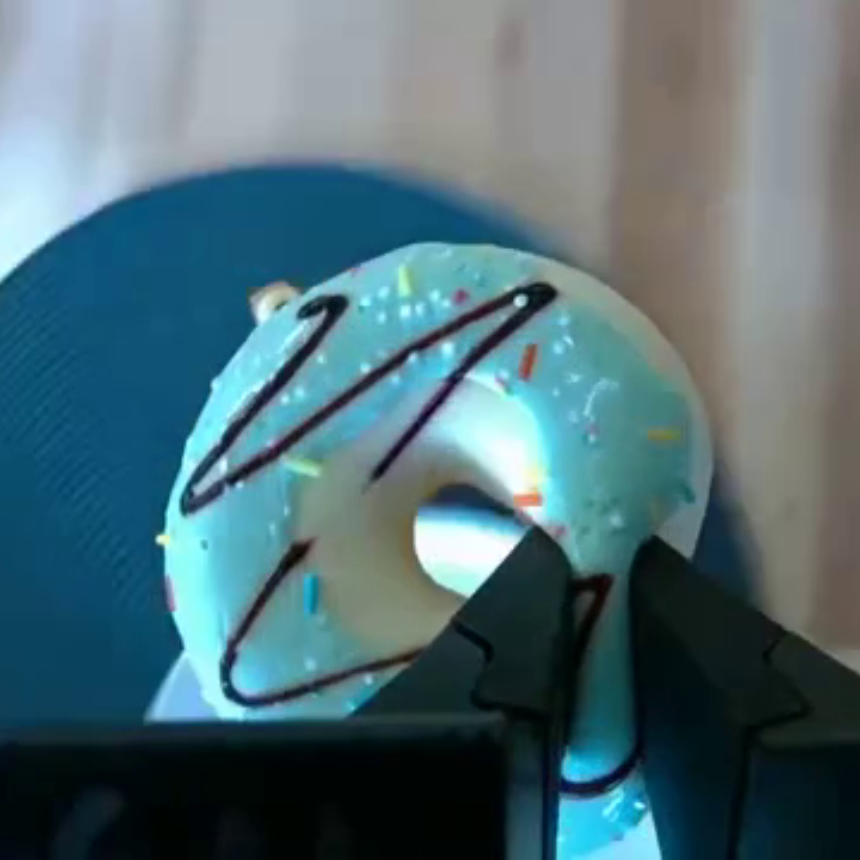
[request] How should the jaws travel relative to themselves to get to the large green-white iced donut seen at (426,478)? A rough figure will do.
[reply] 26 millimetres left, 12 millimetres up and 6 millimetres forward in the hand's frame.
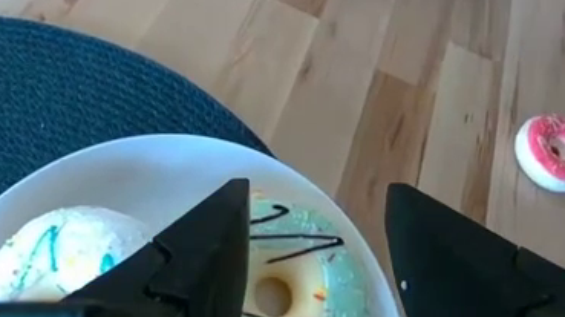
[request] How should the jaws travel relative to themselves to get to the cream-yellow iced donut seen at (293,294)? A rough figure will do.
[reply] 6 millimetres left, 89 millimetres down and 81 millimetres forward in the hand's frame.
